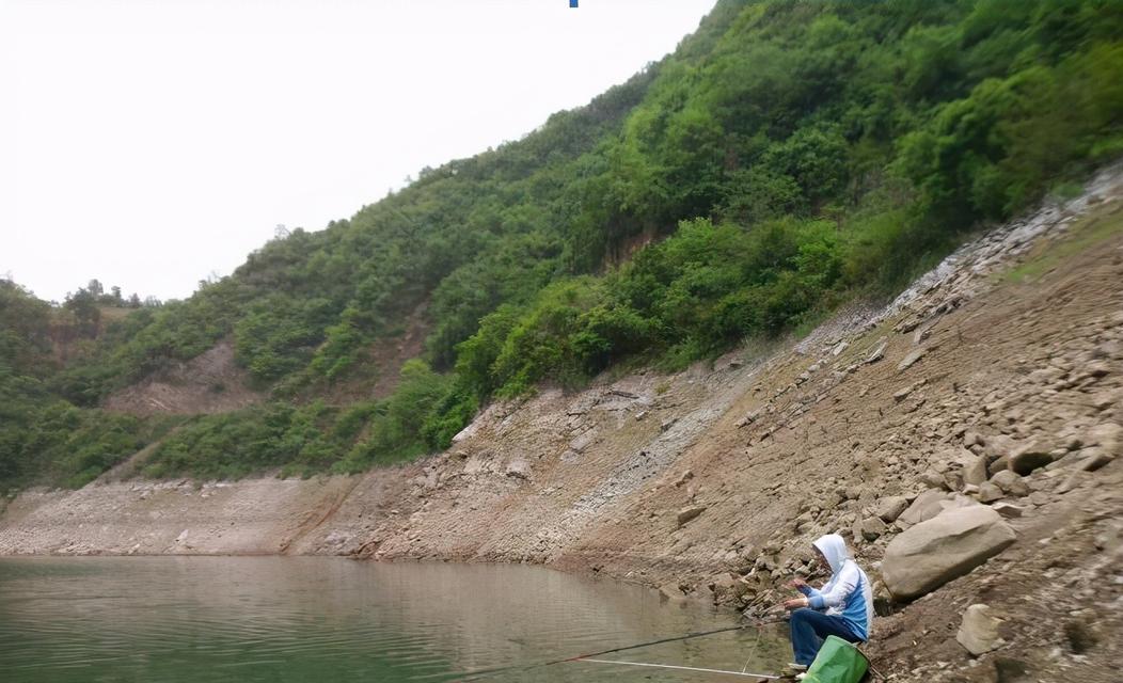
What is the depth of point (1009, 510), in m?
7.555
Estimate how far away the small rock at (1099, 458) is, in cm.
754.3
